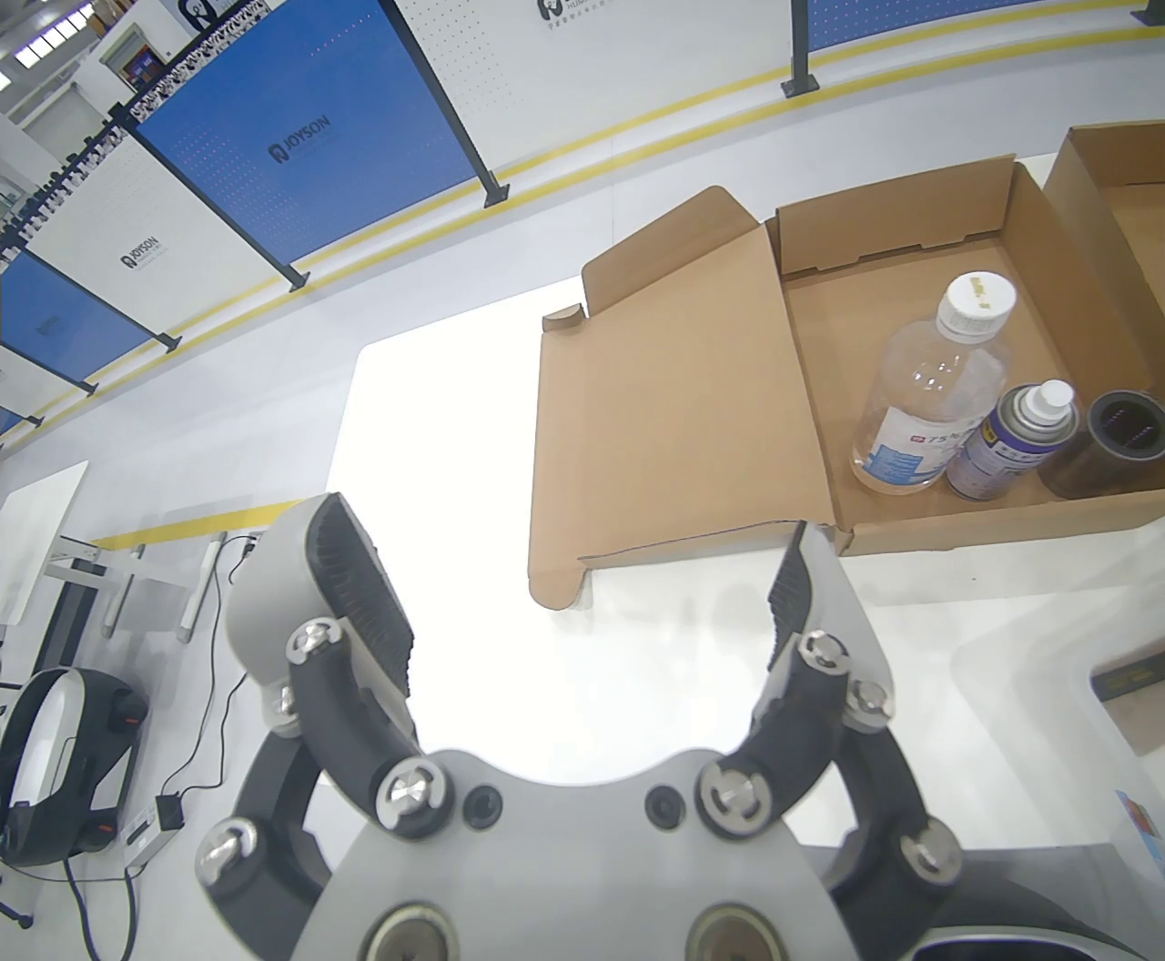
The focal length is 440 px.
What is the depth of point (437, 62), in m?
1.74
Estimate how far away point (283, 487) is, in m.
1.92
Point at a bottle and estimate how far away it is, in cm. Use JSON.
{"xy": [926, 400], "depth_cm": 23.6}
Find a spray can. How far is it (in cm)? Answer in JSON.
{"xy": [1003, 440], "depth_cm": 25.3}
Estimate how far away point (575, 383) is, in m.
0.48
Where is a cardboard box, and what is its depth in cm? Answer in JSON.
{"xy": [893, 247], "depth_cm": 40.0}
